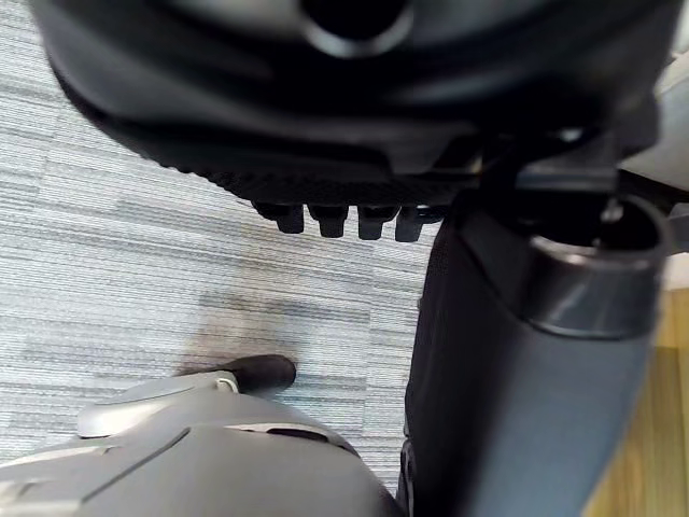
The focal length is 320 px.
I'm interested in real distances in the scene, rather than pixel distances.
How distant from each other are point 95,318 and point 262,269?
0.804 feet

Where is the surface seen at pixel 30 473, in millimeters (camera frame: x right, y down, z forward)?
(-96, 58, 91)

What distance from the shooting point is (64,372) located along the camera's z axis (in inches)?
17.74

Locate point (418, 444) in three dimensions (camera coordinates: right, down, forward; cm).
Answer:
(1.1, 3.2, 6.1)

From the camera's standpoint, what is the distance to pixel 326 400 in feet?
1.794

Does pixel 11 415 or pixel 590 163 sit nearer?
pixel 590 163

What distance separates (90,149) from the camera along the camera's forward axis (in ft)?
1.615

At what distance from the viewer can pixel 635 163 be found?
60.7 cm

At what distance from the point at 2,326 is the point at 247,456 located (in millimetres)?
571

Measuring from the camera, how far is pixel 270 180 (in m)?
0.067

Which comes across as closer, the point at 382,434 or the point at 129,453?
the point at 129,453

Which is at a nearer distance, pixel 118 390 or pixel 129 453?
pixel 129 453

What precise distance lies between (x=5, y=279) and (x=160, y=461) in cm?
56.3

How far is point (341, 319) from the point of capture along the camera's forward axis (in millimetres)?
571

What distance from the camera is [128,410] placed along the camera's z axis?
0.190m

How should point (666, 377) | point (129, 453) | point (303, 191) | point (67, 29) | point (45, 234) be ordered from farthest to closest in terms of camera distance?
point (45, 234) → point (666, 377) → point (129, 453) → point (303, 191) → point (67, 29)

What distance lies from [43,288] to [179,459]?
539 mm

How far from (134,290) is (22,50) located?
1.387 feet

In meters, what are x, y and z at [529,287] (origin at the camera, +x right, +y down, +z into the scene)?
(0.022, 0.001, 0.041)

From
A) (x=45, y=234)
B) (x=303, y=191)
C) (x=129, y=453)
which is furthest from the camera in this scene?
(x=45, y=234)

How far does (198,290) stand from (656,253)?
55.7 centimetres

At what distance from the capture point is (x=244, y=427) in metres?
0.136

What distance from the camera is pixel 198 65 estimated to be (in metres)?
0.039
